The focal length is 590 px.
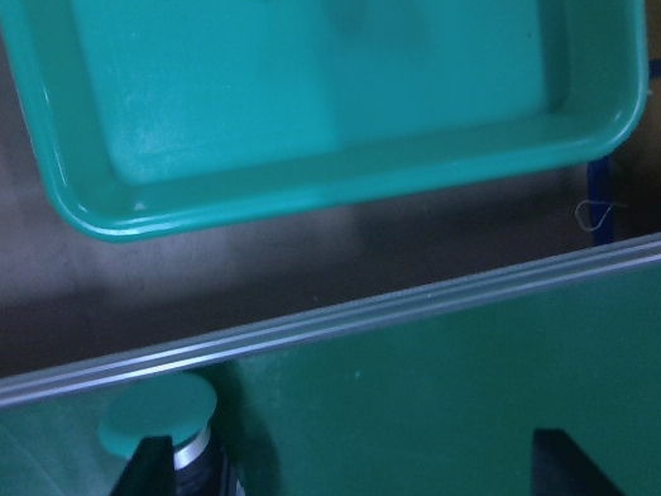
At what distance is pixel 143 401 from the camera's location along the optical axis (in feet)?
0.702

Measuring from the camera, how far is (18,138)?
25.6 cm

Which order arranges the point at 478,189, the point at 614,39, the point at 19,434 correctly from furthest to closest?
the point at 478,189, the point at 614,39, the point at 19,434

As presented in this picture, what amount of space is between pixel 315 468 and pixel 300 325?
0.055 m

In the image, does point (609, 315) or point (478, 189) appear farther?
point (478, 189)

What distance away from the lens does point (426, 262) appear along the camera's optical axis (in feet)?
0.927

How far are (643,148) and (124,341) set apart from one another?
26.0 centimetres

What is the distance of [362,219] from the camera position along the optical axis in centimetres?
27.5

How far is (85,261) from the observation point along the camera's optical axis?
27.2 centimetres

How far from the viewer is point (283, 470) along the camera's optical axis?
0.742 ft

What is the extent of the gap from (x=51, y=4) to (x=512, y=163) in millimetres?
201

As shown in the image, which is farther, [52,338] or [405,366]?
[52,338]

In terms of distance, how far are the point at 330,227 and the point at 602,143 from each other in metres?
0.121

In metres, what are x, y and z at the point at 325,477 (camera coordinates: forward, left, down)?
(0.228, 0.002, 0.088)

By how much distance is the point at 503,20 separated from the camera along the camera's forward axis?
25.5cm

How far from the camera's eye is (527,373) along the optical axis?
0.222 metres

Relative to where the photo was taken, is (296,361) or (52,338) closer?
(296,361)

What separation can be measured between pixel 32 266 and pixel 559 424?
0.779 ft

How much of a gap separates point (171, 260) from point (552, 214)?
181mm

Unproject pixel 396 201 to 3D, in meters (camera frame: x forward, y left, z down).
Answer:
(0.274, -0.030, -0.021)

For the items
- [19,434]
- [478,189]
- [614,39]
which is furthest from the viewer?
[478,189]

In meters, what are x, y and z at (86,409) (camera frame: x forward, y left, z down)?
(0.216, 0.090, 0.060)

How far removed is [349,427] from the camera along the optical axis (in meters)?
0.223
